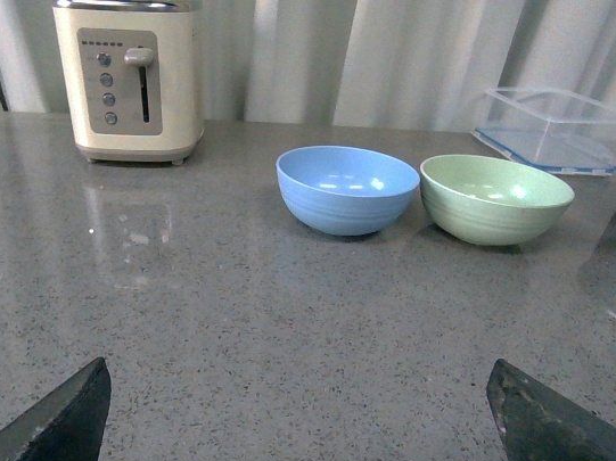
<question>gripper to the green bowl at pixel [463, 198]: go left or go right?</question>
<answer>right</answer>
<question>How far away from the viewer does the green bowl sit? A rough figure will do. Spell it out.</question>
<answer>fifteen inches</answer>
